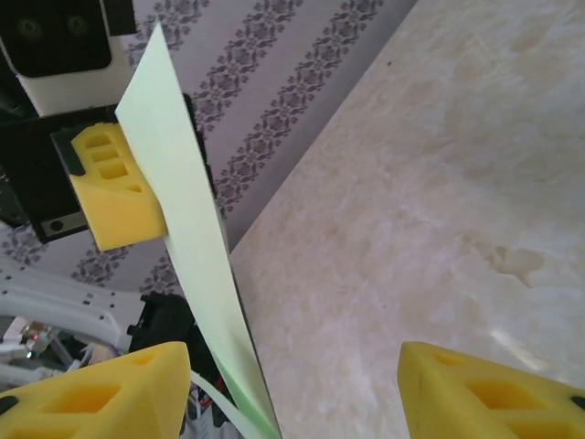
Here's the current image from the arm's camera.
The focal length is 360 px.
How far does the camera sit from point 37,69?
~6.0 in
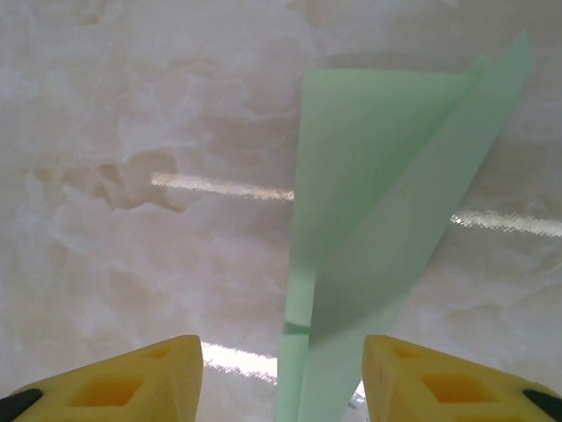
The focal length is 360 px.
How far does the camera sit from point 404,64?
~5.5 in
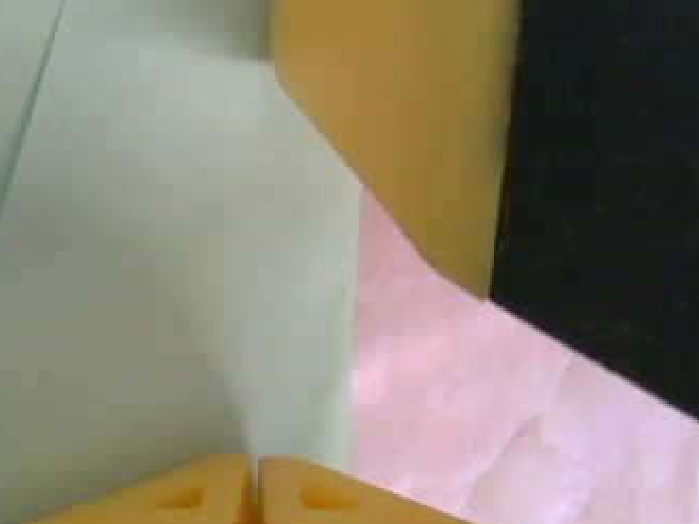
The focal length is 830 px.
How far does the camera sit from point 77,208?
~3.0 in
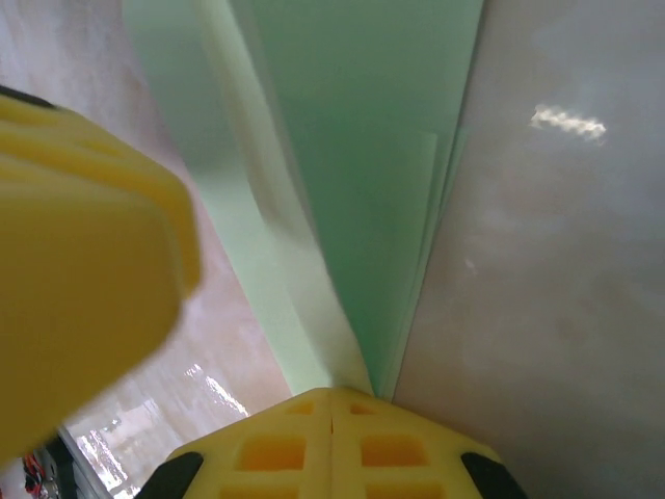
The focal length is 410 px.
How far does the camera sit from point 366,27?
~2.7 in
